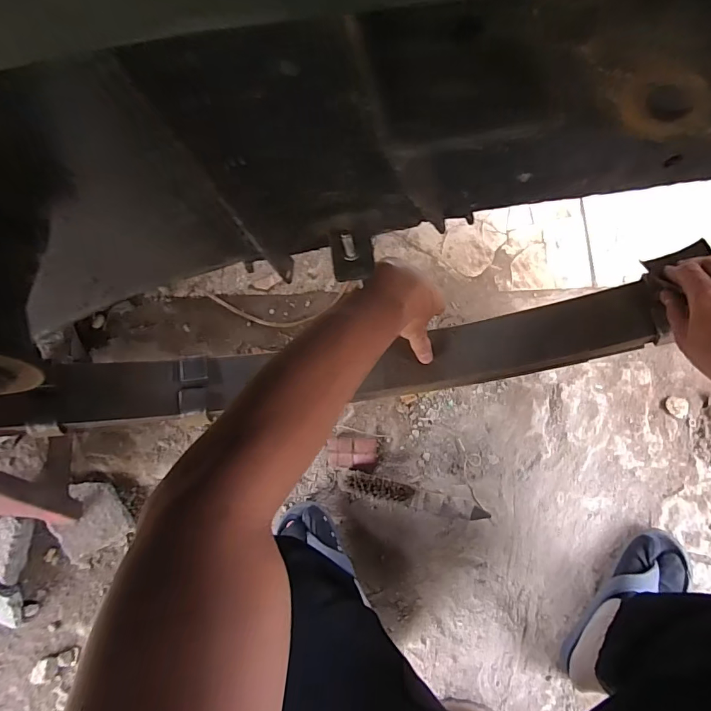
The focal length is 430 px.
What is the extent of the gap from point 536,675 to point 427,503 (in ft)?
0.983

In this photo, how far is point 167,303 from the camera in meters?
0.826

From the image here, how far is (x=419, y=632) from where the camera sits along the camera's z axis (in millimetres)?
593

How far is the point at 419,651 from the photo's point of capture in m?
0.586

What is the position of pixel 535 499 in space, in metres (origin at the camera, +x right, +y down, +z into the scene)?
(0.290, 0.232, 0.640)

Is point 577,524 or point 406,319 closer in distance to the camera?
point 406,319

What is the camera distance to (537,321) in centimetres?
47.7

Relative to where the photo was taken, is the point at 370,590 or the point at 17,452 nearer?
the point at 370,590

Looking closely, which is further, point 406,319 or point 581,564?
point 581,564

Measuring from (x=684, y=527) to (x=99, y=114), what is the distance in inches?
31.33

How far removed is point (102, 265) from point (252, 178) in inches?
3.70

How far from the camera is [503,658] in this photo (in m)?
0.572

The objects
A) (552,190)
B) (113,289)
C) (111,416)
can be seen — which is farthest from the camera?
(111,416)

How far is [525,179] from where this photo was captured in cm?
19.0

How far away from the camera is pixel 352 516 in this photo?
26.01 inches

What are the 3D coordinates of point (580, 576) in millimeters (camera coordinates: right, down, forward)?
(347, 341, 590)

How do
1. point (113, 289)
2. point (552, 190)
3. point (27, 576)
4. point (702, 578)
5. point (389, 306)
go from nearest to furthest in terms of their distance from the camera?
1. point (552, 190)
2. point (113, 289)
3. point (389, 306)
4. point (702, 578)
5. point (27, 576)

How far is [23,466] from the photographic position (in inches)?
29.55

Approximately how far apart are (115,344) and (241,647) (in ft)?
2.401

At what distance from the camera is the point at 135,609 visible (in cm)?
18.5

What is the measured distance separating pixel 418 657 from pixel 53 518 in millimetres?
597

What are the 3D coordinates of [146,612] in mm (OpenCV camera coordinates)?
(-89, 111, 184)

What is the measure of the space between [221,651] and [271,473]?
0.085 meters
